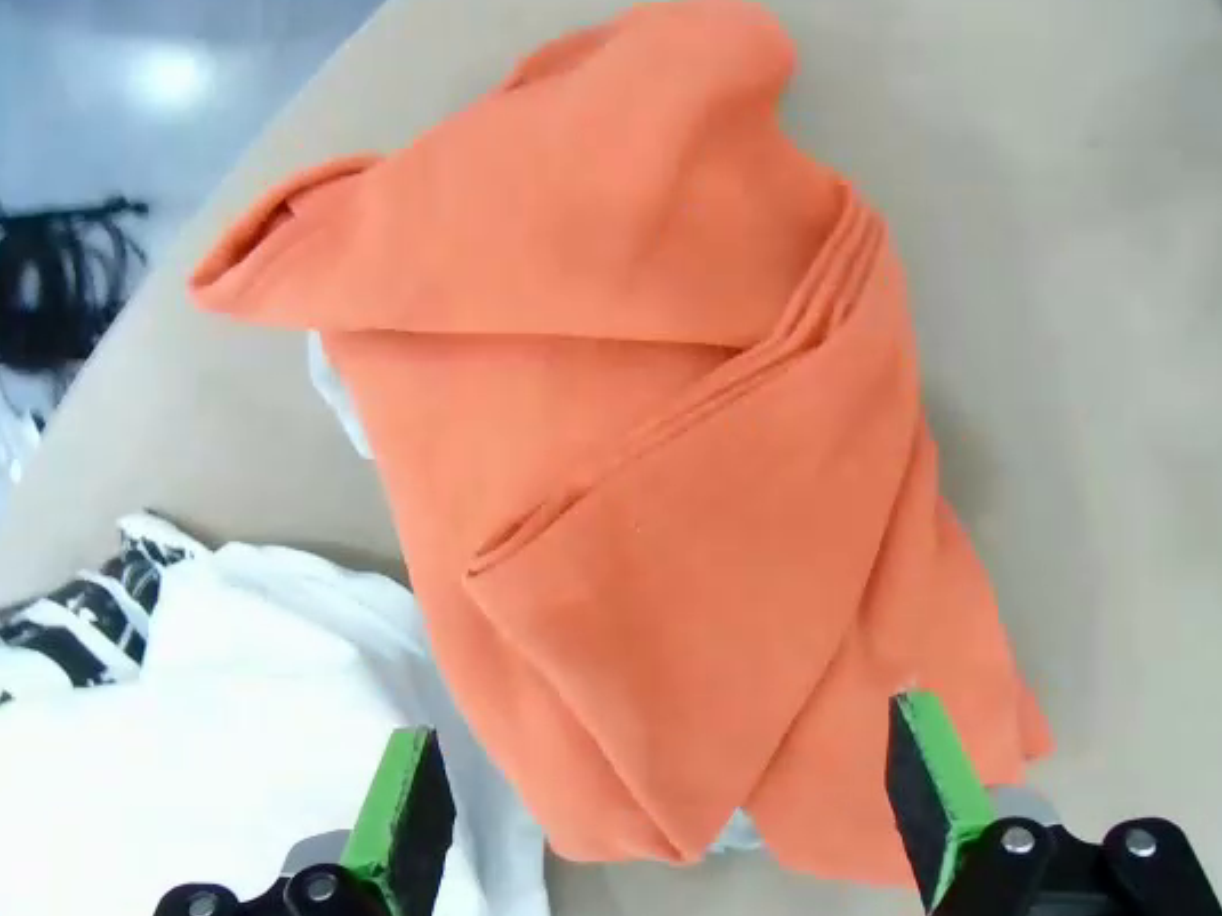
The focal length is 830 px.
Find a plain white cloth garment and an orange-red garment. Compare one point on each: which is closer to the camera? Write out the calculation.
Plain white cloth garment: pixel (97, 798), depth ≈ 22.4 cm
Orange-red garment: pixel (615, 323), depth ≈ 19.9 cm
Compare the depths: 19.9 < 22.4
Closer to the camera: orange-red garment
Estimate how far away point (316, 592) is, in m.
0.295
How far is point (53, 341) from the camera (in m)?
1.483
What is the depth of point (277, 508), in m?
0.332
